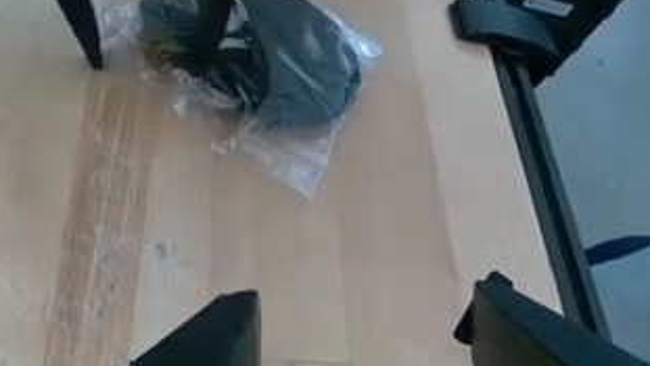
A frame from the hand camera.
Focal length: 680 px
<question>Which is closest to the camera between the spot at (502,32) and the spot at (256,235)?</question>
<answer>The closer one is the spot at (256,235).</answer>
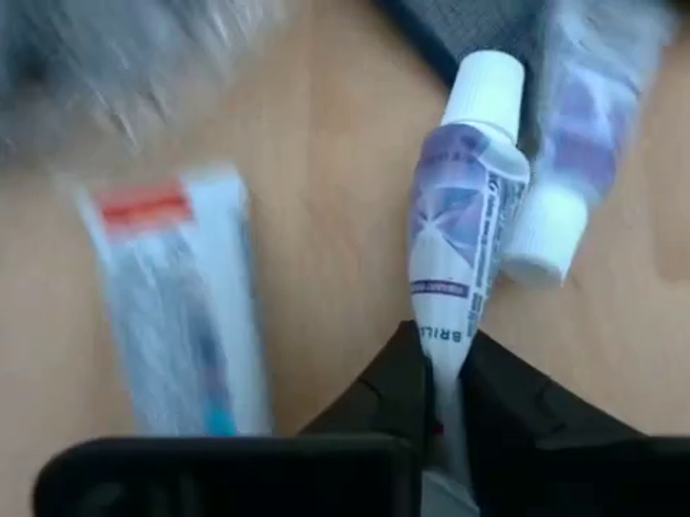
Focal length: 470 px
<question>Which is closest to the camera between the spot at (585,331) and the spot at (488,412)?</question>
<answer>The closer one is the spot at (488,412).</answer>
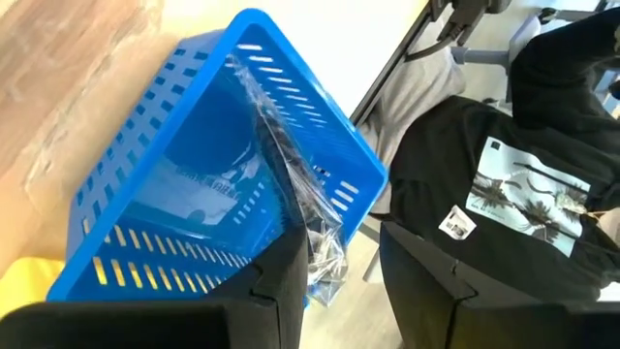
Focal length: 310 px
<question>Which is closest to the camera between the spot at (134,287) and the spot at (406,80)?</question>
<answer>The closer one is the spot at (134,287).</answer>
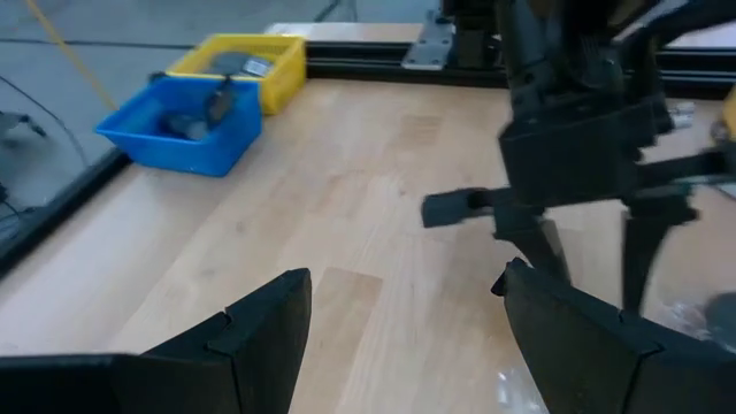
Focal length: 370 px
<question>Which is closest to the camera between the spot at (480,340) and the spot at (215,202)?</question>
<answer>The closer one is the spot at (480,340).</answer>
